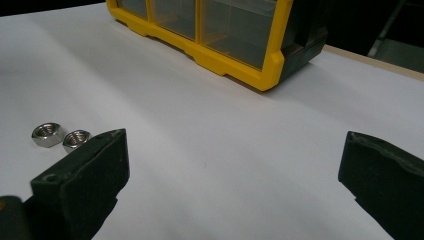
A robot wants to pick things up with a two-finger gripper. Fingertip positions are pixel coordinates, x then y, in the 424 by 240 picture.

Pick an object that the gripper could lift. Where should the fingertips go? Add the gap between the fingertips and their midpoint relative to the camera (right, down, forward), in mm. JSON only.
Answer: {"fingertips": [[44, 164], [105, 125]], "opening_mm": 59, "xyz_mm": [-123, 22, 200]}

